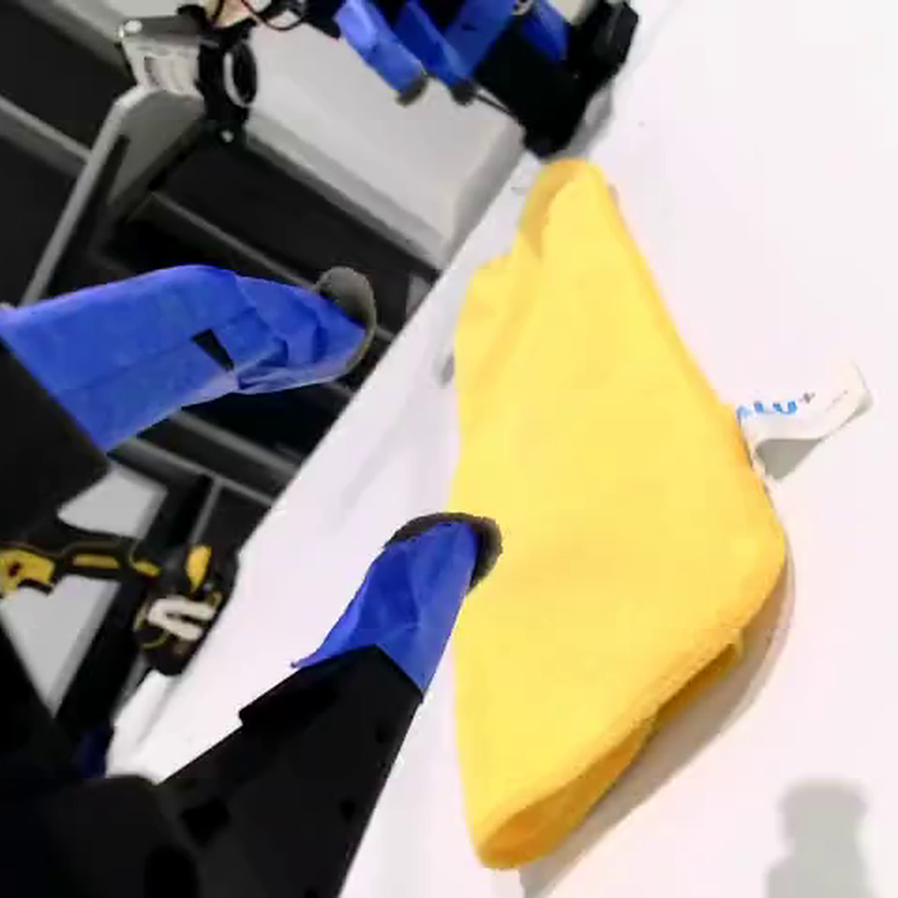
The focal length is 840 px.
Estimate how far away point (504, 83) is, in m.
0.49
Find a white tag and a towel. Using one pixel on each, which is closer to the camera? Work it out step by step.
White tag: at (773, 421), depth ≈ 21.5 cm
Towel: at (603, 453), depth ≈ 25.3 cm
Depths: 21.5 < 25.3
Closer: white tag
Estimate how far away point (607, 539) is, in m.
0.23
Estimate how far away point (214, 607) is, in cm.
61.1
